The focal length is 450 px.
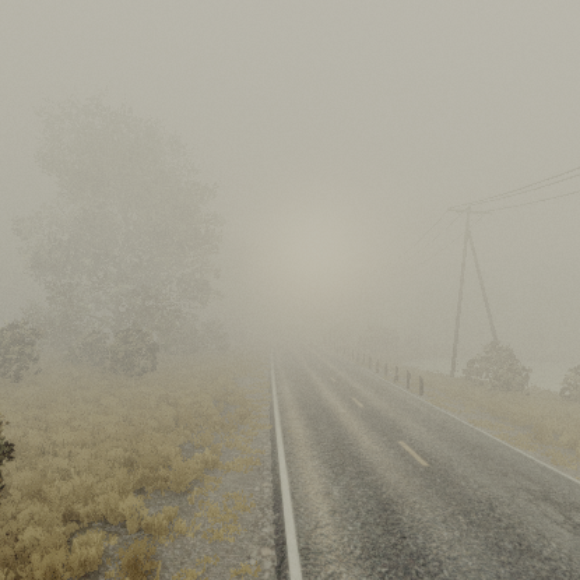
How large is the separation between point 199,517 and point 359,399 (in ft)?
43.9

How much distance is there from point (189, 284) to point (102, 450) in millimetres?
26985

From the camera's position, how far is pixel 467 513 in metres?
8.48

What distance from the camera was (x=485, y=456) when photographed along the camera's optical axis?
41.3ft

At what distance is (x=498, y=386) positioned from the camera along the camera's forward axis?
25.5m

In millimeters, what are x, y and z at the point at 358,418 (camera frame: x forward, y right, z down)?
(16384, 2484, 4820)

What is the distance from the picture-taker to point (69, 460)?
10770 millimetres

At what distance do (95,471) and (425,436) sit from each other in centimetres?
988

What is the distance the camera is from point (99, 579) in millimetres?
6052

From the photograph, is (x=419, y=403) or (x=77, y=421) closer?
(x=77, y=421)

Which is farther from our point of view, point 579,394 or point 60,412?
point 579,394

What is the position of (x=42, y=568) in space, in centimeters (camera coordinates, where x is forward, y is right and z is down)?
(539, -319, 360)

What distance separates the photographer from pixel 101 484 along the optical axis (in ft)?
29.1

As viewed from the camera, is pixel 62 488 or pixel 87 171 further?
pixel 87 171

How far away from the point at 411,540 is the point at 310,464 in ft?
13.2

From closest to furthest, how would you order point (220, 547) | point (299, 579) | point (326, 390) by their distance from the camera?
point (299, 579) < point (220, 547) < point (326, 390)

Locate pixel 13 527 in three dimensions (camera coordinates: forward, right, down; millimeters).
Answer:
(6835, -4517, 3896)

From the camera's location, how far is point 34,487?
810 centimetres

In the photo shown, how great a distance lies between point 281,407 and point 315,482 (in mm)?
8490

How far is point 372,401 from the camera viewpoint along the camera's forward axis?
2007cm

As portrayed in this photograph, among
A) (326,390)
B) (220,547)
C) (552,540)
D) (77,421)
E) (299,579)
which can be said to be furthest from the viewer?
(326,390)

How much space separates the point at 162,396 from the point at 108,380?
4712mm
